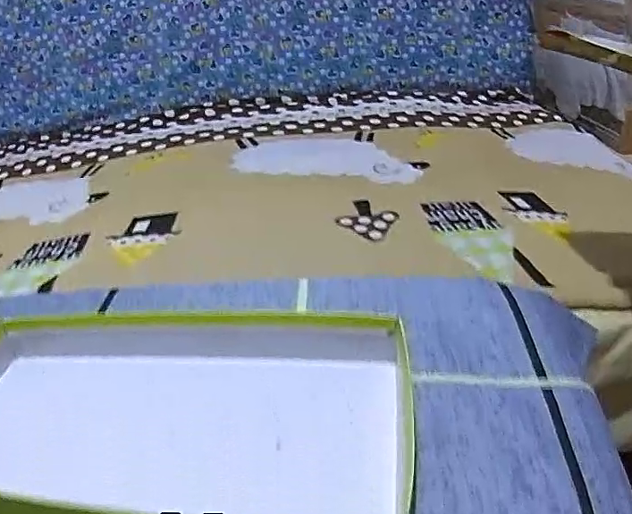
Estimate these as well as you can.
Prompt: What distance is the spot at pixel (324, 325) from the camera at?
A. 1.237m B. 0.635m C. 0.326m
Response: C

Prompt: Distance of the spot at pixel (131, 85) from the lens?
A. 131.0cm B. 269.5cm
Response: A

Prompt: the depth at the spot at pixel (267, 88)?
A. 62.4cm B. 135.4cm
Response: B

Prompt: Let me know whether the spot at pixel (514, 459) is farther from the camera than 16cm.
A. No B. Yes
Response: B

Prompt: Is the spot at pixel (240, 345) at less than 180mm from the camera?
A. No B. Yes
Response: A

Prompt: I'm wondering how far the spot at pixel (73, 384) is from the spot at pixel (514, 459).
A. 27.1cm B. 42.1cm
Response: A

